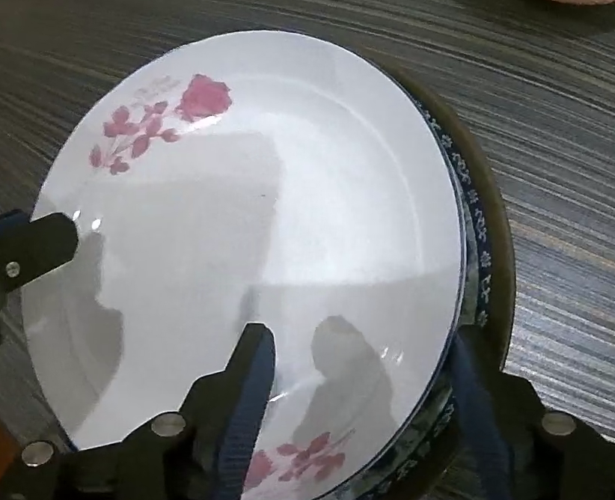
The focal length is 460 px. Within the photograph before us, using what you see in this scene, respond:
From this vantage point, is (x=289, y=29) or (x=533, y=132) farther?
(x=289, y=29)

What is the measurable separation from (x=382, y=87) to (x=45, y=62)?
0.797 feet

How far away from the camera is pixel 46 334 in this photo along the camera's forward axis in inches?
6.63

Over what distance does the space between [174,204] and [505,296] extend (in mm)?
124

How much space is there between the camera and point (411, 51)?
0.589 ft

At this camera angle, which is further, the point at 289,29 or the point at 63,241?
the point at 289,29

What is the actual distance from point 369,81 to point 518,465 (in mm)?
119

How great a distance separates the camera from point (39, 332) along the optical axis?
0.168 m

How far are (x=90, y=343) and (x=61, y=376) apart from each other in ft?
0.063

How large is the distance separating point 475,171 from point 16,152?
9.92 inches

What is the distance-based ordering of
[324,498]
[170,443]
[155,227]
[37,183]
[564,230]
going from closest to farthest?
1. [170,443]
2. [324,498]
3. [564,230]
4. [155,227]
5. [37,183]

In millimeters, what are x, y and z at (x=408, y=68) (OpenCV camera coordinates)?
(41, -75, 178)

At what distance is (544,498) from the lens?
0.201 ft

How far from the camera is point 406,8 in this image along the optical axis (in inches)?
7.35

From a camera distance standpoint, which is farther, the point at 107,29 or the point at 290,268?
the point at 107,29

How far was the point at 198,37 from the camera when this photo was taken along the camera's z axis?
21.5 cm

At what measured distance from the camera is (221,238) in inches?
6.61

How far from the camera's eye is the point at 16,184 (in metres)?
0.224

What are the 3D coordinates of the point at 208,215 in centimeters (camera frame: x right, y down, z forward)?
(-3.7, -1.3, 17.1)

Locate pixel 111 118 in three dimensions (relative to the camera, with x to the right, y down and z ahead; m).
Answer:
(-0.082, -0.052, 0.173)

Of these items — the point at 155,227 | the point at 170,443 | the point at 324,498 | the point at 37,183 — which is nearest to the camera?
the point at 170,443

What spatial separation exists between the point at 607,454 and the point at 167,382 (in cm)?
14.4

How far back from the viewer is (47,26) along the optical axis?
0.269 metres
